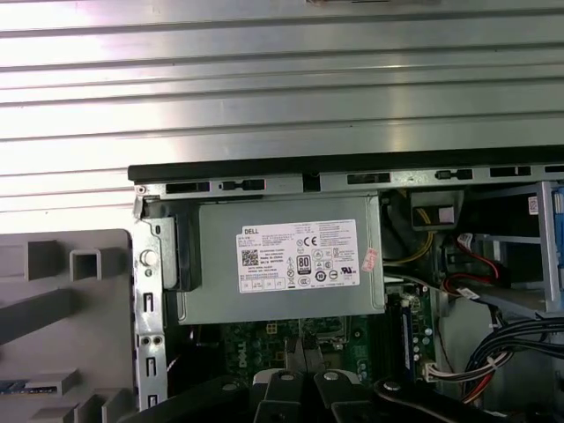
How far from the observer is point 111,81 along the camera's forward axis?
38.4 centimetres

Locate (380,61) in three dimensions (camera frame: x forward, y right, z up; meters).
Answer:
(0.391, 0.111, 0.175)

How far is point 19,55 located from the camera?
0.382 m

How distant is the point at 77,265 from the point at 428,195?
32.0cm

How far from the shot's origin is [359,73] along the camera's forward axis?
0.390 m

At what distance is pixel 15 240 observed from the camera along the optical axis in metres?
0.369

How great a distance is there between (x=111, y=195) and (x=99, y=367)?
0.185 meters

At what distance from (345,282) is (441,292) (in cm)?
19.9

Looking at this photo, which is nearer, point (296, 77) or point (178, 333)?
point (178, 333)

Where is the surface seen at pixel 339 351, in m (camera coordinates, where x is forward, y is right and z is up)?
(0.362, 0.060, -0.141)

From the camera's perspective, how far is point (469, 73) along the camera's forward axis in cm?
39.3

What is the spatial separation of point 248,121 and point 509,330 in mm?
328

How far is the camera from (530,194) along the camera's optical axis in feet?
0.789

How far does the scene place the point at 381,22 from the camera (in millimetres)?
392

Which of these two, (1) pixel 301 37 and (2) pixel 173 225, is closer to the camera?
(2) pixel 173 225

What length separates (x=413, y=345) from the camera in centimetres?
33.6

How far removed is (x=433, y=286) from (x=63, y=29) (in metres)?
0.488

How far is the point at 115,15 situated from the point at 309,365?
0.427 meters

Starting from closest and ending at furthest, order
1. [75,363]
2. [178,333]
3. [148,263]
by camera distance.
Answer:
[148,263] < [178,333] < [75,363]

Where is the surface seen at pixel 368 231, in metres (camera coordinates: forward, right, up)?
(0.225, 0.056, -0.010)

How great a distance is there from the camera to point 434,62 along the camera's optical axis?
393 mm

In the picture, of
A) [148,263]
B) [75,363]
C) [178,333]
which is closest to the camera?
[148,263]

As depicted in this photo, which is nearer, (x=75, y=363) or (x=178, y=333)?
(x=178, y=333)
